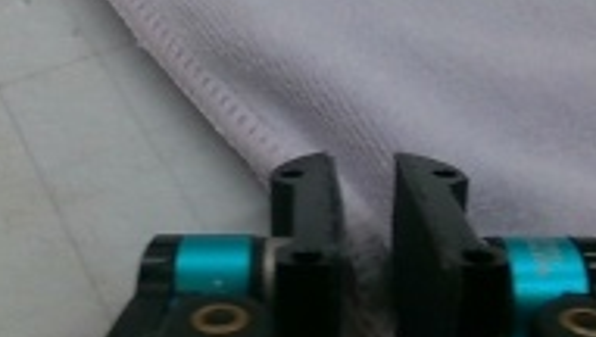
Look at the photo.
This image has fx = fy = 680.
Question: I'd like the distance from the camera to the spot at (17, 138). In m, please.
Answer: 0.123 m.

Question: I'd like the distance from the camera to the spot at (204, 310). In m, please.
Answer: 0.070 m.

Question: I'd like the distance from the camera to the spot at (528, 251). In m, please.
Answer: 0.080 m.

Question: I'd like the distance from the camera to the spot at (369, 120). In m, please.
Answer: 0.120 m.

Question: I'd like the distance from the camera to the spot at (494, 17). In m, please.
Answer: 0.158 m.

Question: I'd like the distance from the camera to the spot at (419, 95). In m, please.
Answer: 0.132 m.

